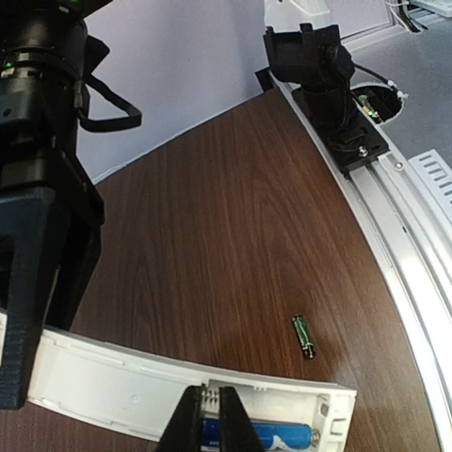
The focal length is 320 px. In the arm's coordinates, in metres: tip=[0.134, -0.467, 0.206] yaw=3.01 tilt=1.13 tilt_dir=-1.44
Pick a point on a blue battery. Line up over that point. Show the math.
Blue battery: pixel (278, 437)
Where the gripper would land: (217, 401)
Error right in the image ≈ 0.016 m
Error up in the image ≈ -0.014 m
Image right, in the arm's axes = (cos(yaw), sin(yaw)) = (cos(3.01), sin(3.01)) = (-0.991, 0.131)
Image up, in the arm's axes = (-sin(yaw), cos(yaw)) = (-0.131, -0.991)
Move = error right × image right + error up × image up = 0.016 × (-0.991, 0.131) + (-0.014) × (-0.131, -0.991) = (-0.014, 0.016) m
New position = tip + move = (0.134, -0.467) + (-0.014, 0.016) = (0.120, -0.451) m
Distance to move = √((-0.014)² + 0.016²) = 0.021 m
Lined up before the move (within 0.02 m)? 0.021 ≥ 0.02, so no
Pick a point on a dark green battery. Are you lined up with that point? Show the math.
Dark green battery: pixel (298, 322)
Where the gripper would land: (217, 401)
Error right in the image ≈ -0.009 m (as if seen from straight overhead; perspective puts the point's pixel right of the landing spot)
Error up in the image ≈ 0.090 m
Image right, in the arm's axes = (cos(yaw), sin(yaw)) = (cos(3.01), sin(3.01)) = (-0.991, 0.131)
Image up, in the arm's axes = (-sin(yaw), cos(yaw)) = (-0.131, -0.991)
Move = error right × image right + error up × image up = -0.009 × (-0.991, 0.131) + 0.090 × (-0.131, -0.991) = (-0.003, -0.090) m
New position = tip + move = (0.134, -0.467) + (-0.003, -0.090) = (0.131, -0.557) m
Distance to move = √((-0.003)² + (-0.090)²) = 0.090 m
Lined up (within 0.02 m)? 0.090 ≥ 0.02, so no
